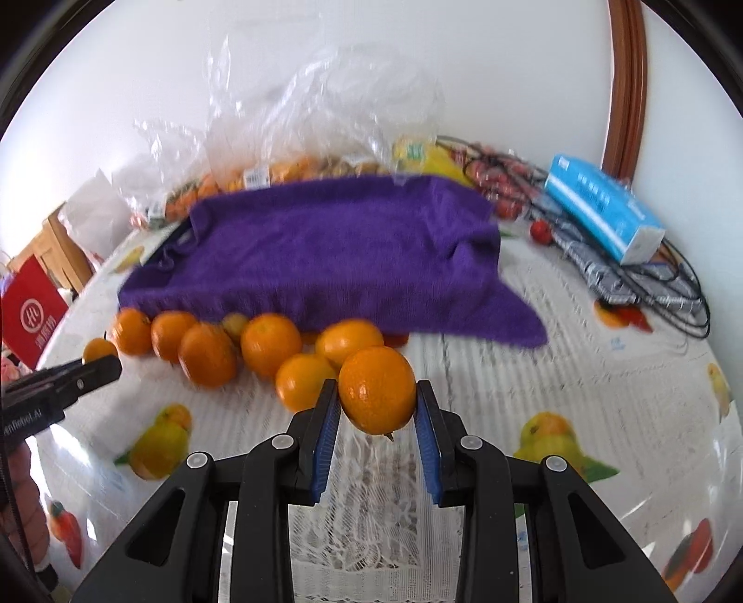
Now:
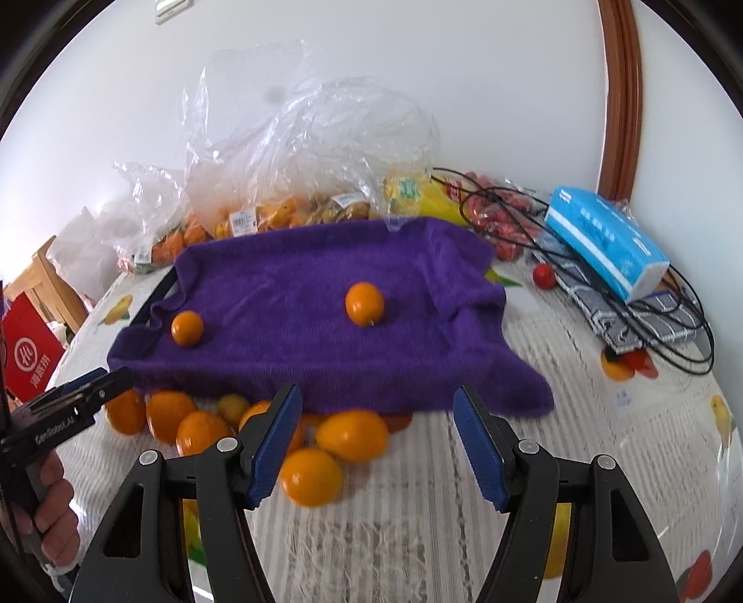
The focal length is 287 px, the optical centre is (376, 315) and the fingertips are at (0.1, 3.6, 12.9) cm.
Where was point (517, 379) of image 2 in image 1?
[510, 307]
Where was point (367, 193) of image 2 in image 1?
[376, 150]
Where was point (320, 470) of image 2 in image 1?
[316, 376]
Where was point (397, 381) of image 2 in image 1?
[395, 297]
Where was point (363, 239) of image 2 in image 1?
[371, 192]
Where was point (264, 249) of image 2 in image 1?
[275, 201]
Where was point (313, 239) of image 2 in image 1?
[323, 191]
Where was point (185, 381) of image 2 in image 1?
[192, 303]
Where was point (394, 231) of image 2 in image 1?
[399, 185]
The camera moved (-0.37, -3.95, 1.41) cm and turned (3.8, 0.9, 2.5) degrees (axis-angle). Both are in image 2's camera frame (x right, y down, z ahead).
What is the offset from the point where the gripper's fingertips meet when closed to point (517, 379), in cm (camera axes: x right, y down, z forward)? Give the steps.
In image 1: (510, 307)
Lens distortion: too large to triangulate
Estimated depth: about 16.7 cm
Right of the camera: about 9.1 cm
Down from the camera: about 4.2 cm
Offset = (right, down, depth) - fingertips = (9.1, 4.2, 16.7) - (0.1, 3.6, 12.9) = (9.0, 0.6, 3.8) cm
Would closing now pinch that exact spot? no
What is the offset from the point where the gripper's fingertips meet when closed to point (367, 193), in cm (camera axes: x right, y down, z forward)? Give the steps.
In image 1: (376, 150)
Lens distortion: too large to triangulate
Estimated depth: about 28.7 cm
Right of the camera: about -1.0 cm
Down from the camera: about -13.1 cm
Offset = (right, down, depth) - fingertips = (-1.0, -13.1, 28.7) - (0.1, 3.6, 12.9) = (-1.1, -16.7, 15.8) cm
Would closing now pinch that exact spot? no
